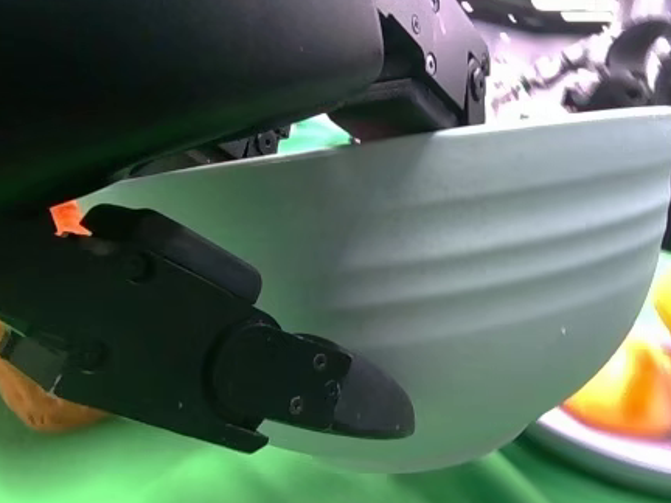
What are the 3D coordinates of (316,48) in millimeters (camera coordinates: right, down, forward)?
(-3, -30, 90)

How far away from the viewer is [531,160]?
13.9cm

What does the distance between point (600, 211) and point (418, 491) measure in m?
0.194

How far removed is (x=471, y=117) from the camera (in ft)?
0.515

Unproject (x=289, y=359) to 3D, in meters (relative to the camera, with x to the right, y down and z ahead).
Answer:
(-0.009, 0.021, 0.121)

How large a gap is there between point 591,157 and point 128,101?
112 mm

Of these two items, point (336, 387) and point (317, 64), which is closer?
point (317, 64)

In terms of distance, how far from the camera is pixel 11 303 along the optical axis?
0.090m

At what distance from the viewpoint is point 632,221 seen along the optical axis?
0.533ft

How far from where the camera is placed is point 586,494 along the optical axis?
0.980 feet

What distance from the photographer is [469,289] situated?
0.150 meters

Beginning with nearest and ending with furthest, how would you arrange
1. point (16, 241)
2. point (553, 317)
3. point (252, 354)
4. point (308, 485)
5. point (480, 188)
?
point (16, 241), point (252, 354), point (480, 188), point (553, 317), point (308, 485)

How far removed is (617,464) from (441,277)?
22.1cm

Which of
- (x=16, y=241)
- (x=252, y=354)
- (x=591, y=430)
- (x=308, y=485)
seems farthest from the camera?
(x=591, y=430)

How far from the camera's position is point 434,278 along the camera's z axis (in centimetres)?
14.8

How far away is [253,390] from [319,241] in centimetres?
4.4

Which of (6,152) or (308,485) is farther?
(308,485)

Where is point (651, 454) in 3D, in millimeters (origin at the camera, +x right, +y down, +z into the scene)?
(183, 118, 333)

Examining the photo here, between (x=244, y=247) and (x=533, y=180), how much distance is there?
0.072 metres

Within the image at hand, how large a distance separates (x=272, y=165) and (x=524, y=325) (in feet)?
0.260

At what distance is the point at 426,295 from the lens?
0.150m

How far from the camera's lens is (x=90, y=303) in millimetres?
97

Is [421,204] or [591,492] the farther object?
[591,492]
